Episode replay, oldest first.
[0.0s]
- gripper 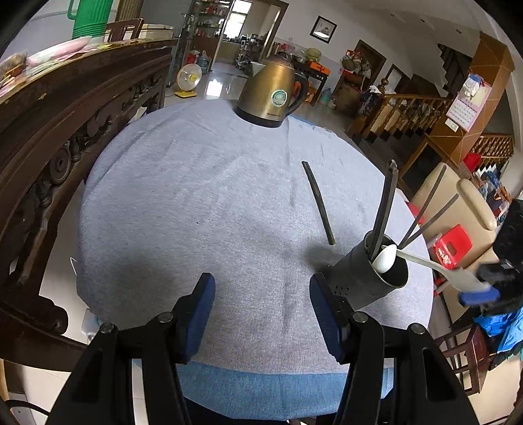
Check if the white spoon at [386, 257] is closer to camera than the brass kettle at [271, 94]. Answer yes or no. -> Yes
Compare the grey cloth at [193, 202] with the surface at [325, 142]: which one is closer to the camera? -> The grey cloth at [193, 202]
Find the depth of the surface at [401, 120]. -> 102.3 inches
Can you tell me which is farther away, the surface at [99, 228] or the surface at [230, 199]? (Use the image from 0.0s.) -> The surface at [230, 199]
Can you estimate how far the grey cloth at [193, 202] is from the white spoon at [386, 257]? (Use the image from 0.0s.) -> 10.9 inches
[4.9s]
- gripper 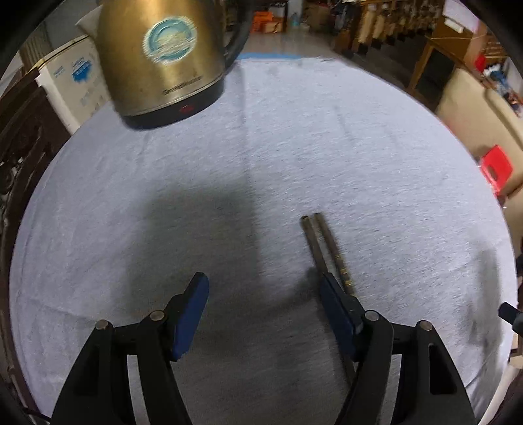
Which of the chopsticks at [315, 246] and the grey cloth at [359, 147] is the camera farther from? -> The grey cloth
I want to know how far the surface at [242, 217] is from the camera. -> 6.2 inches
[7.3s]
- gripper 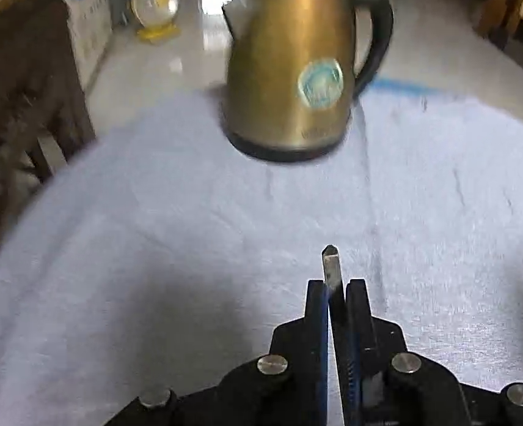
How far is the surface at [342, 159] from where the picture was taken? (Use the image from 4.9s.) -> 7.3 inches
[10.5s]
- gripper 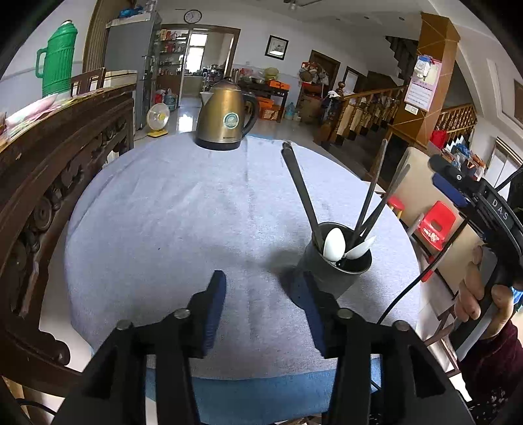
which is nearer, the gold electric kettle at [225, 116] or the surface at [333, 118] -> The gold electric kettle at [225, 116]
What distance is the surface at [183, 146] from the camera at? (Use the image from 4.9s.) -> 7.5 inches
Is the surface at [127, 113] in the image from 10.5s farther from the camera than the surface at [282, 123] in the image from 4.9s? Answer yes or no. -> Yes
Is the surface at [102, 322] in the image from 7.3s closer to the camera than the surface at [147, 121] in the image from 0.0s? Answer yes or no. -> Yes
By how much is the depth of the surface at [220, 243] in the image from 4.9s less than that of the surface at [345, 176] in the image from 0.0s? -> 16.2 inches
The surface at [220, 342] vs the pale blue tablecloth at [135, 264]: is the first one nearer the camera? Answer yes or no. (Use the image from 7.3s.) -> Yes
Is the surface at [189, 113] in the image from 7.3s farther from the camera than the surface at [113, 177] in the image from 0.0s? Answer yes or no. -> Yes
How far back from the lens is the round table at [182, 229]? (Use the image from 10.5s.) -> 11.7 inches
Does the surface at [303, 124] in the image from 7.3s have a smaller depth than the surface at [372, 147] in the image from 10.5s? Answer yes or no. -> Yes
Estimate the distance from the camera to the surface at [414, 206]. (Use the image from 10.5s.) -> 58.0 inches
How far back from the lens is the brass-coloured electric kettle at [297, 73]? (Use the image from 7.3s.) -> 15.4 inches
